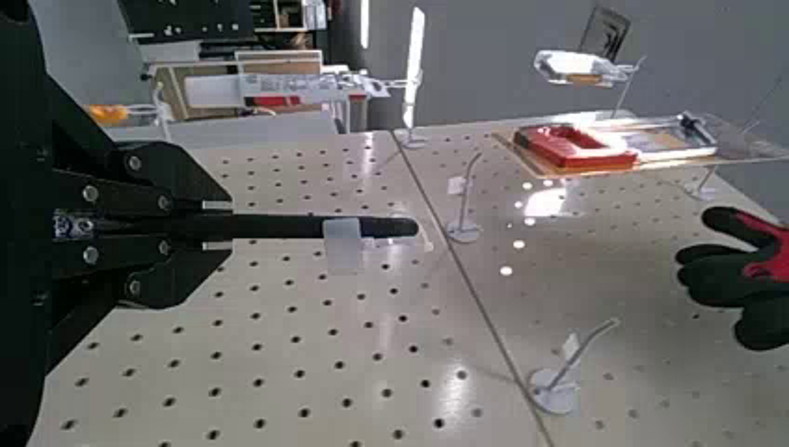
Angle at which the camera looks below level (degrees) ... 42
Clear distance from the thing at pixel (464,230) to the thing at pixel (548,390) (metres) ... 0.14
